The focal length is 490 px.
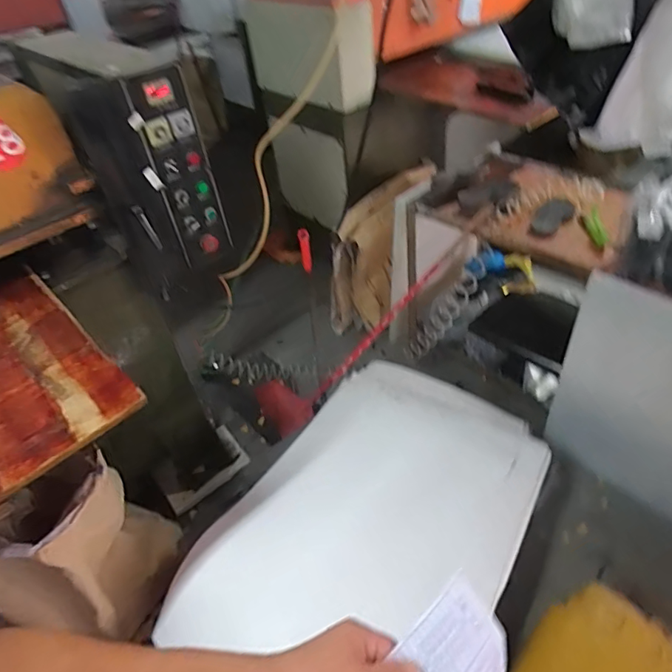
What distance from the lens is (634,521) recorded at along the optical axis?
59.91 inches

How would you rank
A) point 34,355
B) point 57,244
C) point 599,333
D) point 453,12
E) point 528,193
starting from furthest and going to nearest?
point 453,12 > point 528,193 > point 599,333 > point 57,244 > point 34,355

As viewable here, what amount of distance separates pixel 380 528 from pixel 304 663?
92.8 cm

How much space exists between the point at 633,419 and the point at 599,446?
157 mm

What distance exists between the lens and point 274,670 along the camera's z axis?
1.354ft

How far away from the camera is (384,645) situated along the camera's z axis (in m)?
0.457

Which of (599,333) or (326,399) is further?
(326,399)

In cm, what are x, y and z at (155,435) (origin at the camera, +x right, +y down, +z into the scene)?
(-54.9, 30.0, 156.8)

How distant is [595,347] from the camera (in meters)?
1.363

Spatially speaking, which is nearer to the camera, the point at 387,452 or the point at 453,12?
the point at 387,452

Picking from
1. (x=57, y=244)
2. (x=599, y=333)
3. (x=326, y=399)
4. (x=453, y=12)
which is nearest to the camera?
(x=57, y=244)

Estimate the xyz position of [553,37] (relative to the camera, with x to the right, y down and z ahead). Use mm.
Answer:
(484, -664, 1011)

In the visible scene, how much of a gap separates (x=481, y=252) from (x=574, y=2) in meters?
1.069

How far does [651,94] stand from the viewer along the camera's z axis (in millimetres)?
1004

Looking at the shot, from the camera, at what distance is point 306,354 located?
7.533 ft

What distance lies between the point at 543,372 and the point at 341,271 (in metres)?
0.841

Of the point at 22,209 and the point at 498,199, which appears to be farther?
the point at 498,199

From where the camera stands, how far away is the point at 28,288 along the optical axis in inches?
43.32

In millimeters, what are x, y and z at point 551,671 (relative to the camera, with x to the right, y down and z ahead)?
(459, 707, 1081)

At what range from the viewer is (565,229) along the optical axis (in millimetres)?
1388

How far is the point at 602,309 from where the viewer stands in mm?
1278

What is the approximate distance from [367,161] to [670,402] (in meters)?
1.411

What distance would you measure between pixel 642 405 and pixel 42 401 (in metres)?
1.448
